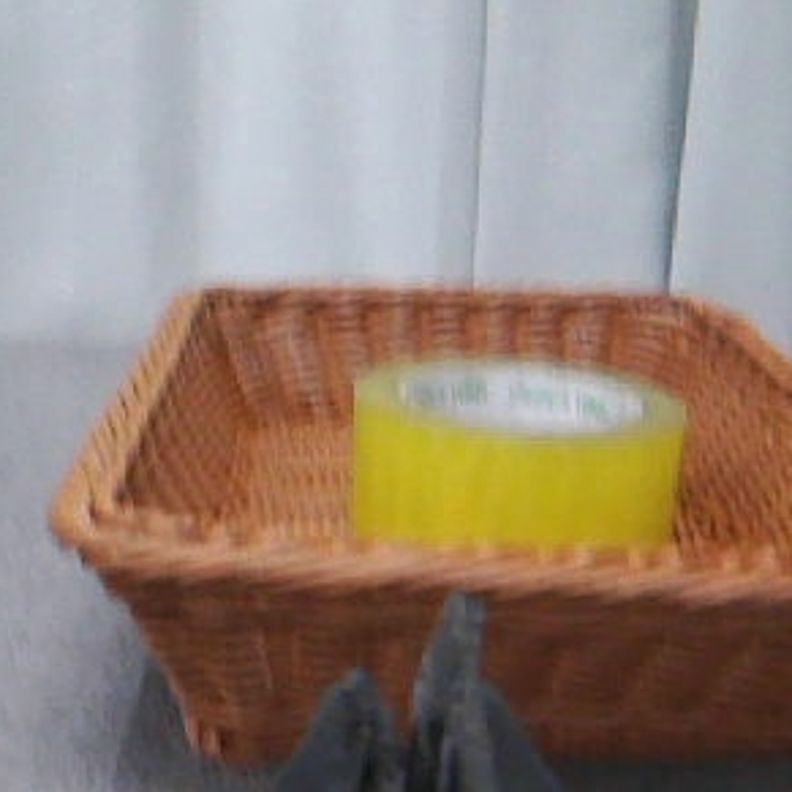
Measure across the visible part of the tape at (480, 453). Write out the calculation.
True span ≈ 10.2 cm
Edges: (355, 453), (679, 453)
Apparent span = 679 - 355 = 324 px
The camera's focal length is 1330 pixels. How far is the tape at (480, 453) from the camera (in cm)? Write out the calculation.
Depth = focal length * true span / apparent span = 1330 * 10.2 / 324 = 41.9 cm
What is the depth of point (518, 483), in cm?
39.6
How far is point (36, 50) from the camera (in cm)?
72.9
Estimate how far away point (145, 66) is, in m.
0.735
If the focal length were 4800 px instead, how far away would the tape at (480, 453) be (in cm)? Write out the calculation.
Depth = focal length * true span / apparent span = 4800 * 10.2 / 324 = 151.1 cm
